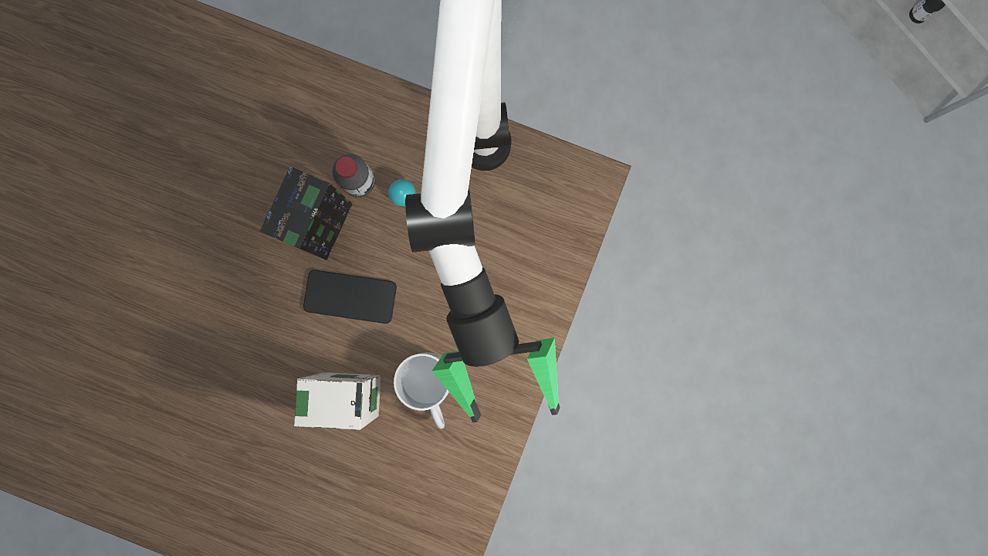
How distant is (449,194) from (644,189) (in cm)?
131.0

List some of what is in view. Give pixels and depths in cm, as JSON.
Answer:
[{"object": "bottle", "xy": [353, 175], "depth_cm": 118.0}, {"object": "phone", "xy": [350, 296], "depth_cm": 126.0}]

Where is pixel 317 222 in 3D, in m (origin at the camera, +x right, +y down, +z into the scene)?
(-0.253, -0.079, 1.126)

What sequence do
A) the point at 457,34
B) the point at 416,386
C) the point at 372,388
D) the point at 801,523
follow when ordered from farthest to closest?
the point at 801,523 → the point at 416,386 → the point at 372,388 → the point at 457,34

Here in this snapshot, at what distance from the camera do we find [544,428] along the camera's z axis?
6.607ft

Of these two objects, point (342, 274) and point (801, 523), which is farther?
point (801, 523)

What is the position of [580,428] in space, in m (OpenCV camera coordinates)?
(0.222, 0.387, 2.014)

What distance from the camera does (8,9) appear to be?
1.30 metres

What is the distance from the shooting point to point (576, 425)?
2014mm

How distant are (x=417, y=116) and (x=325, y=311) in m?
0.35

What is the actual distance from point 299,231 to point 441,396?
352 mm

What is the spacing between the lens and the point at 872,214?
2.05 metres

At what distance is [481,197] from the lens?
1.28 m

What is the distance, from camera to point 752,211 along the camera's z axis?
2.05 metres

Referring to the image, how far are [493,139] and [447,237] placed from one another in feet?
1.10

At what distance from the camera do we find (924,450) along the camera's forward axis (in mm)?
2009

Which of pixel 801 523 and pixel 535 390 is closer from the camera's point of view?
pixel 535 390

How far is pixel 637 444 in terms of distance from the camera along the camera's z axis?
201.1 centimetres
